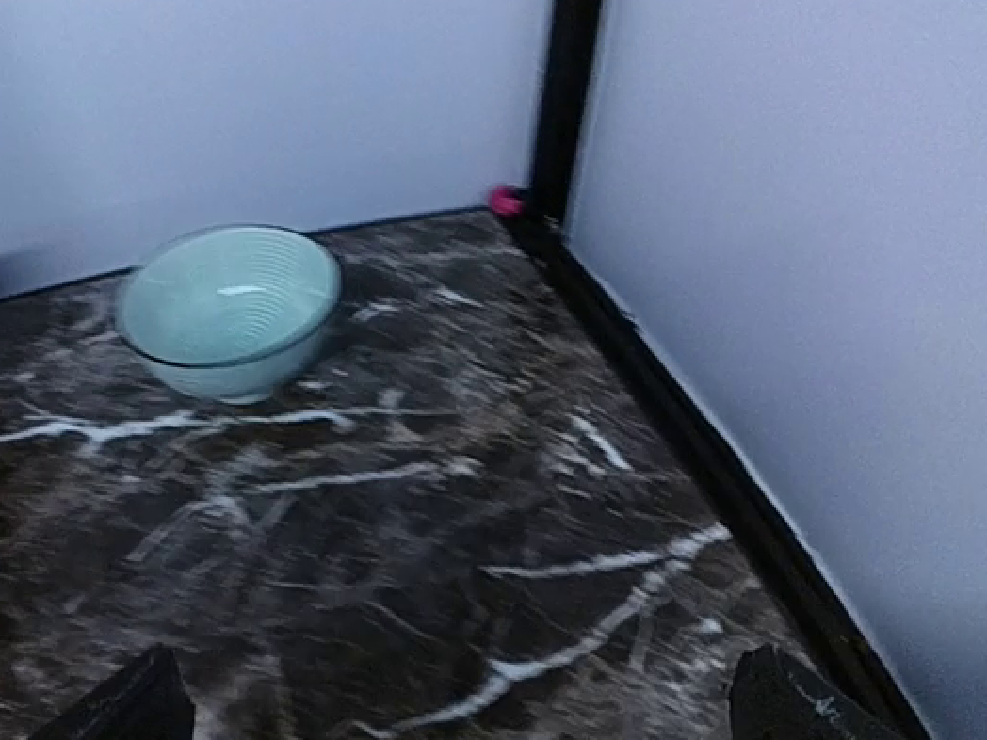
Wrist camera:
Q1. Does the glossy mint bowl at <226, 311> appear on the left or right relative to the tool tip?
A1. left

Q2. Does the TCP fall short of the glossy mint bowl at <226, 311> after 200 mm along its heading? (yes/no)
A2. yes

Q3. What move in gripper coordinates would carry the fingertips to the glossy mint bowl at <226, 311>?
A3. left 126 mm, down 30 mm, forward 250 mm

